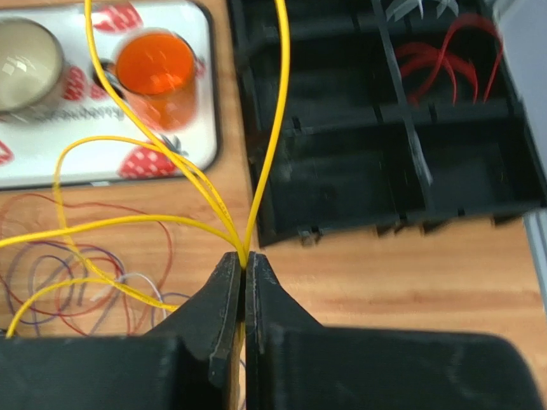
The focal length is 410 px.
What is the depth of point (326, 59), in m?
0.52
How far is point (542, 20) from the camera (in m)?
0.55
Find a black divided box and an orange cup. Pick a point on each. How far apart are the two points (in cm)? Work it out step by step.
Black divided box: pixel (395, 161), depth ≈ 47.4 cm
Orange cup: pixel (152, 69), depth ≈ 49.0 cm
Offset across the image ≈ 30.6 cm
Depth offset = 49.0 - 47.4 = 1.6 cm
Total distance = √(offset across the image² + depth offset²) = √(30.6² + 1.6²) = 30.6 cm
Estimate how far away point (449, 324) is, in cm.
46.3
